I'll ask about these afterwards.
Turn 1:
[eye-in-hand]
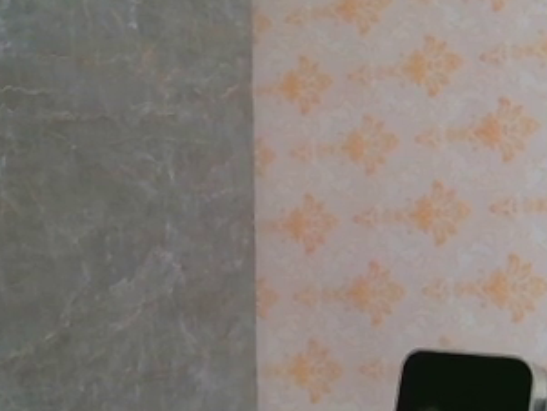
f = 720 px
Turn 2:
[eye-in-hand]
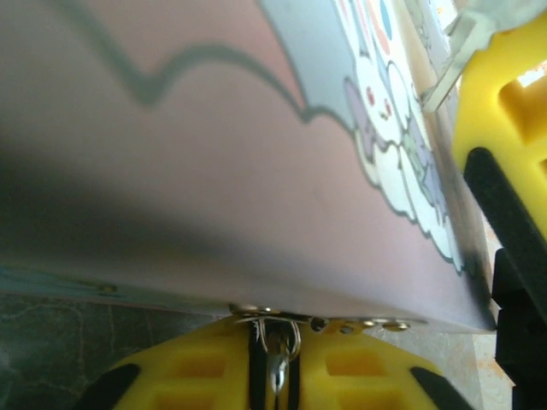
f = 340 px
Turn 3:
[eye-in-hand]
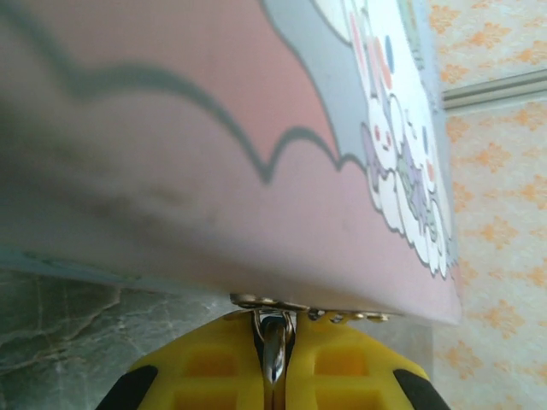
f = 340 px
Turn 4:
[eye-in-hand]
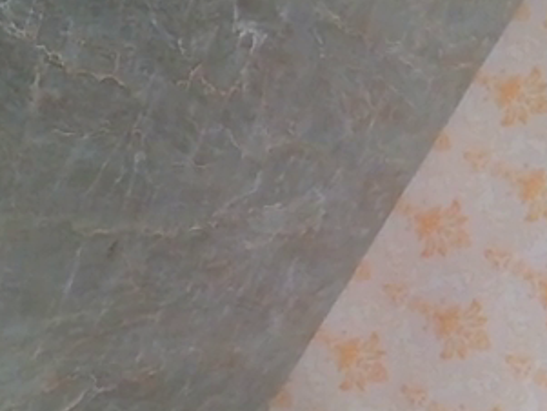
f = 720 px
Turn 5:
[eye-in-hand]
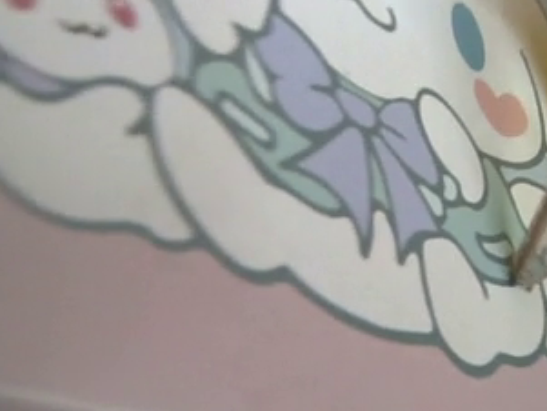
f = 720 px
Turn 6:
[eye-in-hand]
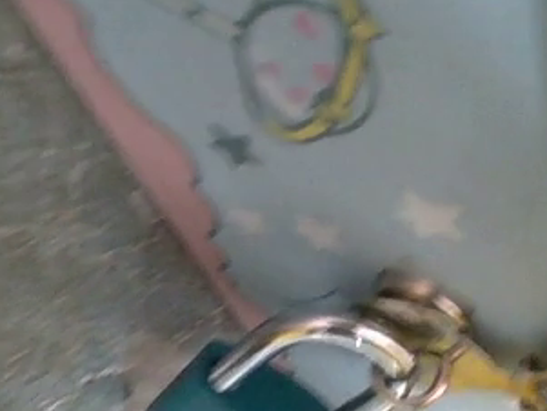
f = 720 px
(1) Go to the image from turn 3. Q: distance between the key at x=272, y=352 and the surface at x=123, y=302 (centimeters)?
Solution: Roughly 5.7 centimetres.
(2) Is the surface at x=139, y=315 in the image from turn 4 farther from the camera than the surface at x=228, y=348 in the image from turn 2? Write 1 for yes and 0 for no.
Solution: 1
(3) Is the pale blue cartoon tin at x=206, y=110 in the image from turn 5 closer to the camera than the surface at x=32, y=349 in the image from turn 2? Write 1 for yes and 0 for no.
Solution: 1
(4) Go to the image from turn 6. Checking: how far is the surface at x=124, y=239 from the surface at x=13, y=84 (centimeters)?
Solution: Roughly 2.9 centimetres.
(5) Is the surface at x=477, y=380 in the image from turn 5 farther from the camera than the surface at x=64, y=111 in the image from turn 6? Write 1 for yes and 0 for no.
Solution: 0
